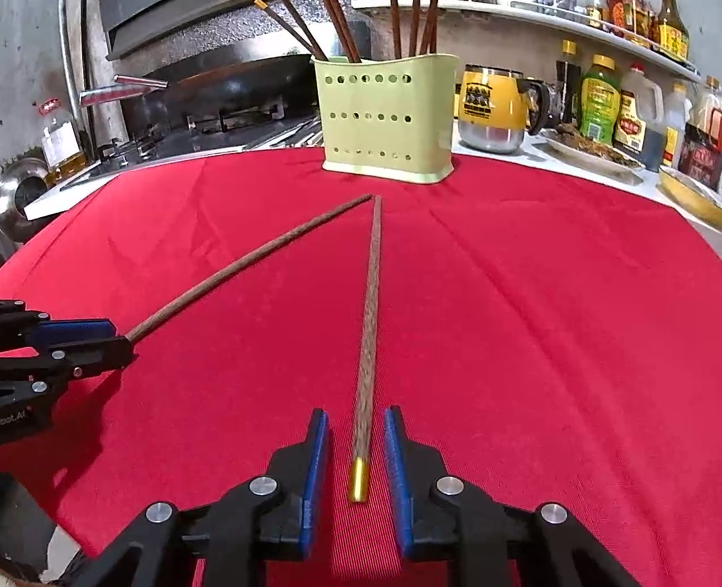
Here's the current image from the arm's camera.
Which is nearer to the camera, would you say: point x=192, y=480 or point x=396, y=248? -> Point x=192, y=480.
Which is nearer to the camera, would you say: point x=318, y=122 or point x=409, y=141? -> Point x=409, y=141.
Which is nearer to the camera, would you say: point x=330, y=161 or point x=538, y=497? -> Point x=538, y=497.
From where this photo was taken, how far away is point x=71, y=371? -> 114 millimetres.
